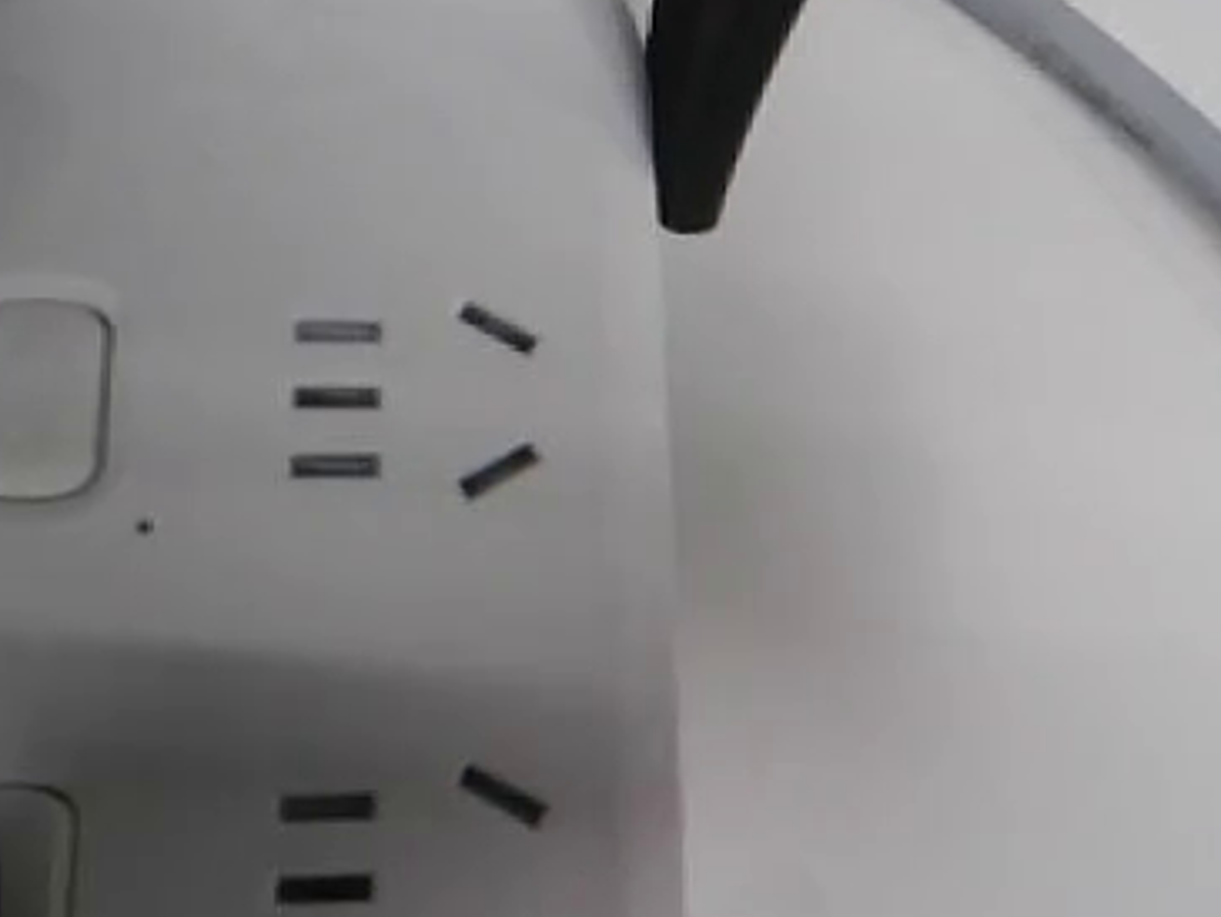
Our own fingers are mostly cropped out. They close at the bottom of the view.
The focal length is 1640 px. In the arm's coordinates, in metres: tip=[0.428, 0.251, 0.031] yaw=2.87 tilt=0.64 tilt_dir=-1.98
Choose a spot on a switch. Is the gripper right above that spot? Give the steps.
Switch: at (38, 895)
Spot straight below the gripper: (629, 909)
Error right in the picture ≈ -0.048 m
Error up in the picture ≈ 0.000 m
Picture right, in the arm's axes = (cos(yaw), sin(yaw)) = (cos(2.87), sin(2.87)) = (-0.963, 0.268)
Picture up, in the arm's axes = (-sin(yaw), cos(yaw)) = (-0.268, -0.963)
Move = error right · picture right + error up · picture up = -0.048 · (-0.963, 0.268) + 0.000 · (-0.268, -0.963) = (0.046, -0.013) m
New position = tip + move = (0.428, 0.251) + (0.046, -0.013) = (0.474, 0.238) m
Distance to move = √(0.046² + (-0.013)²) = 0.048 m
Lined up (within 0.02 m)? 0.048 ≥ 0.02, so no
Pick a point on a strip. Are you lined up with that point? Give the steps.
Strip: at (249, 81)
Spot straight below the gripper: (629, 909)
Error right in the picture ≈ -0.038 m
Error up in the picture ≈ 0.076 m
Picture right, in the arm's axes = (cos(yaw), sin(yaw)) = (cos(2.87), sin(2.87)) = (-0.963, 0.268)
Picture up, in the arm's axes = (-sin(yaw), cos(yaw)) = (-0.268, -0.963)
Move = error right · picture right + error up · picture up = -0.038 · (-0.963, 0.268) + 0.076 · (-0.268, -0.963) = (0.016, -0.083) m
New position = tip + move = (0.428, 0.251) + (0.016, -0.083) = (0.444, 0.168) m
Distance to move = √(0.016² + (-0.083)²) = 0.085 m
Lined up (within 0.02 m)? 0.085 ≥ 0.02, so no
